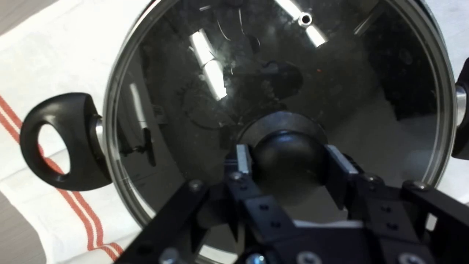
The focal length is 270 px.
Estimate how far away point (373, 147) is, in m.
0.203
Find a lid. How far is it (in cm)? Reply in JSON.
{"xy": [348, 91], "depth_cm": 19.2}
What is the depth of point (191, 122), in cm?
20.3
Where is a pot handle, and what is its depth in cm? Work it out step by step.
Position in the image: (69, 143)
Edges: (21, 150), (97, 138)
Apparent size = √((97 − 21)² + (150 − 138)²) = 77 px
Physical size ≈ 6.3 cm
Distance = focal length × physical size / apparent size = 270 × 6.3 / 77 = 22.1 cm
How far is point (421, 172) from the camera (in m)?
0.205
